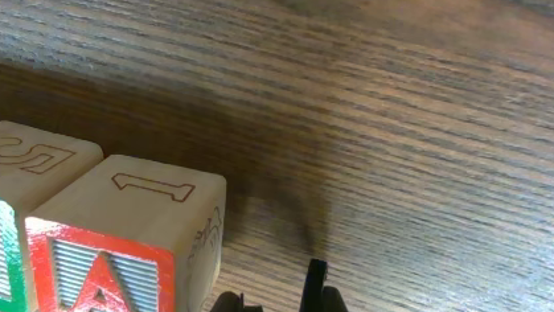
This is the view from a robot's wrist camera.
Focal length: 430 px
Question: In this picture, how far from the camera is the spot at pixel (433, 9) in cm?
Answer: ~7.8 cm.

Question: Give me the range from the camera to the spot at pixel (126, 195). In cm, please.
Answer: ~8.7 cm.

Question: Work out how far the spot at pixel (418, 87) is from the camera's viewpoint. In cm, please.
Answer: ~8.4 cm.

